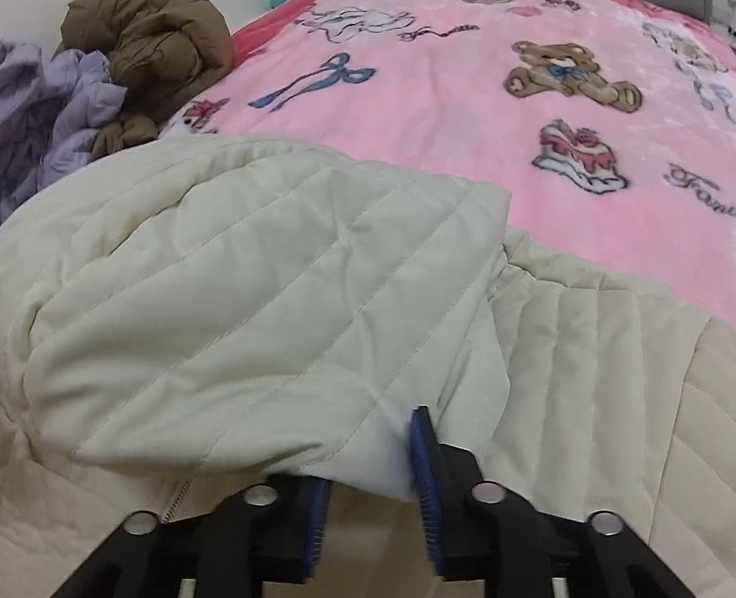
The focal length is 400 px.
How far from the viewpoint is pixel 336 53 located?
0.574m

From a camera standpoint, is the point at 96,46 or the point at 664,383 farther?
the point at 96,46

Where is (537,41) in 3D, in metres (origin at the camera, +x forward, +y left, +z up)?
(0.496, -0.269, 0.420)

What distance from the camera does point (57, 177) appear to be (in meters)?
0.425

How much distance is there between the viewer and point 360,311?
13.8cm

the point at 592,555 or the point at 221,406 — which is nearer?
the point at 592,555

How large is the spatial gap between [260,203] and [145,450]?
0.098 m

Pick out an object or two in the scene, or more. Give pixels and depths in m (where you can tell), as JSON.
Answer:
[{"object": "pink cartoon blanket", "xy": [600, 79], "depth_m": 0.404}, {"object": "brown garment", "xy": [149, 47], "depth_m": 0.453}, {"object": "cream quilted jacket", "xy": [259, 304], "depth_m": 0.123}, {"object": "purple garment", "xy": [33, 111]}, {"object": "hood", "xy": [375, 466], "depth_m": 0.102}]

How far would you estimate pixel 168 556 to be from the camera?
0.058 m

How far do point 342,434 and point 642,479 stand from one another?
0.394 ft

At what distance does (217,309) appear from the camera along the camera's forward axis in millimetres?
115

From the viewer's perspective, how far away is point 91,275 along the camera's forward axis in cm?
10.4

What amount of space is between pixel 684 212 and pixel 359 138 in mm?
333

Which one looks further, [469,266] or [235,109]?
[235,109]

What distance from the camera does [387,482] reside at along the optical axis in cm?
10.2

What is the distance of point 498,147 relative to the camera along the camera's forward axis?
1.143ft

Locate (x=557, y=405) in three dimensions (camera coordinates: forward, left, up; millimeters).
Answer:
(149, -80, -44)

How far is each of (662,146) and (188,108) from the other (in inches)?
25.55
